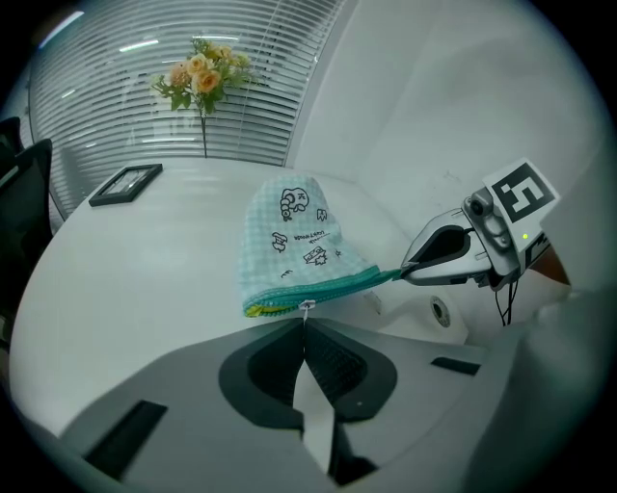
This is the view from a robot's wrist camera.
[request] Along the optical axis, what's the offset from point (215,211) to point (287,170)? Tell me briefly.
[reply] Point (287,170) sits 24.7 cm further back.
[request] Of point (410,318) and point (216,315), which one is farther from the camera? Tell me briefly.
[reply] Point (410,318), I'd say.
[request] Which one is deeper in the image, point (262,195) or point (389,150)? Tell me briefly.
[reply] Farther: point (389,150)
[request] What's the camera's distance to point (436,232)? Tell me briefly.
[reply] Estimated at 15.8 cm.
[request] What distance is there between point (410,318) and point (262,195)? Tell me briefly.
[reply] 27.8 cm
